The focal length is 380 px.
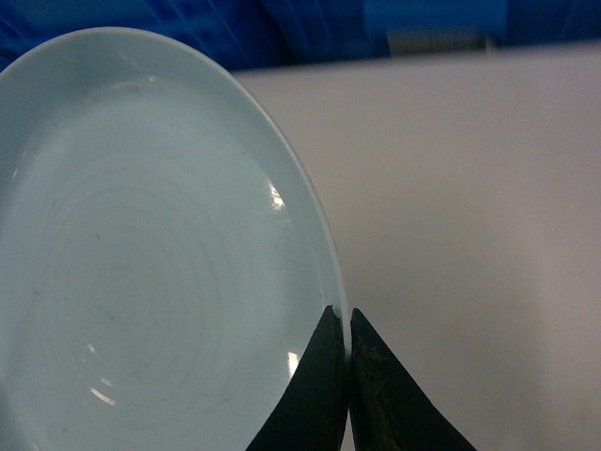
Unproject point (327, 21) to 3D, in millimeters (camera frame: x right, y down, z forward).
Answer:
(18, -197, 344)

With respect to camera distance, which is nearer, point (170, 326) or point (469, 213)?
point (170, 326)

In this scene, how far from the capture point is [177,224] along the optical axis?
0.124 m

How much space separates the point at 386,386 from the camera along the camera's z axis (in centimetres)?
7.1

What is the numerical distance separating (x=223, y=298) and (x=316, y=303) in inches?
1.32

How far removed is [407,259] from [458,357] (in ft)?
0.203

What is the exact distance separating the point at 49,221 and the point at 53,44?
0.214 ft

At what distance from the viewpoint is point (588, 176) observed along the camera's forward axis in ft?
0.658

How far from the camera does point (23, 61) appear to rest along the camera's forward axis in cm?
12.1

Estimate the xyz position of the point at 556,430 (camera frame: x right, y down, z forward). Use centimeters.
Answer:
(11.9, 9.4, 17.8)

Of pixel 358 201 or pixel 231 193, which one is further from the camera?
pixel 358 201

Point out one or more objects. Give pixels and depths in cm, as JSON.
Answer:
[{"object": "tray", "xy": [142, 264], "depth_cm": 12.9}]

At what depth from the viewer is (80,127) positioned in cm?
14.0

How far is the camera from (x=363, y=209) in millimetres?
250

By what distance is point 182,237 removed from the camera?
4.87 inches

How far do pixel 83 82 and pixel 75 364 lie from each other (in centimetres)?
10.4

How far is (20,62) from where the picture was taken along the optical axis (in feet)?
0.398

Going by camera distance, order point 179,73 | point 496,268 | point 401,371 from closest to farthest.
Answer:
point 401,371
point 179,73
point 496,268
